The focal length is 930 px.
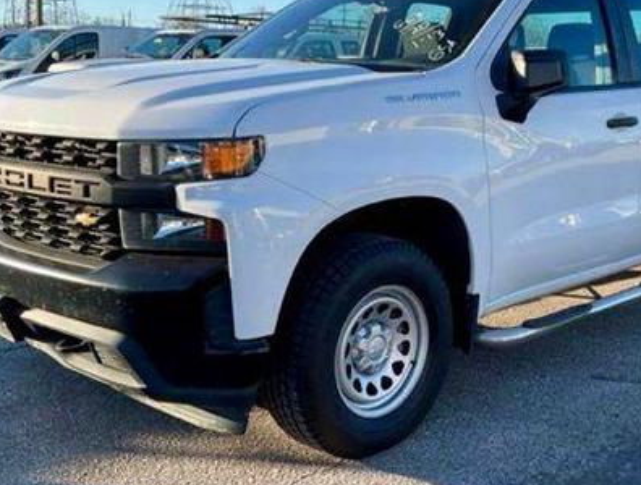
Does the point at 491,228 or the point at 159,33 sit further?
the point at 159,33

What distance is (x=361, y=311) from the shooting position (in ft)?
12.2

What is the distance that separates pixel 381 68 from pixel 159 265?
143 cm

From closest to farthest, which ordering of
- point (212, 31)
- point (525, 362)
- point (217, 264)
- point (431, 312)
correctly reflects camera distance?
point (217, 264), point (431, 312), point (525, 362), point (212, 31)

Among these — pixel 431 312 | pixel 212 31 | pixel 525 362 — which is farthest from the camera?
pixel 212 31

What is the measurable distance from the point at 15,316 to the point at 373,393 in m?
1.45

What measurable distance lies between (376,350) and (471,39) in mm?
1447

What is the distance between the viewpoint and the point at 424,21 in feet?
14.6

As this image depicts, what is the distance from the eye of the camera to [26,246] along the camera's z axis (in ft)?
12.1

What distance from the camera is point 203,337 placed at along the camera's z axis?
3257 mm

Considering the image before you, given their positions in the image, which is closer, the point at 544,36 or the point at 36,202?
the point at 36,202

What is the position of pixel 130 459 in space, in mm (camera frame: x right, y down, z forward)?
(-757, 869, 3824)

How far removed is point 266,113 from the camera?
3.29 meters

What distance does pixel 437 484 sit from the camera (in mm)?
3644

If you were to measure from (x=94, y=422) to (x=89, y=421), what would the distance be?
0.03 m

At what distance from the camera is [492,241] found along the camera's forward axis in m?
4.10

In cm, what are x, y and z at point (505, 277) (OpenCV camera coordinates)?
(85, 16, 425)

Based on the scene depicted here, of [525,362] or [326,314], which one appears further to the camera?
[525,362]

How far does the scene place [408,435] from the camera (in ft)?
13.1

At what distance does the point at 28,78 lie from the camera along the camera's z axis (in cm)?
426

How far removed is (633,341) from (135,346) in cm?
324

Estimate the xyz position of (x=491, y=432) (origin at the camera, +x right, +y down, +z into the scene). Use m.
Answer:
(0.75, 0.84, 4.10)

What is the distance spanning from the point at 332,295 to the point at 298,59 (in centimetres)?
158
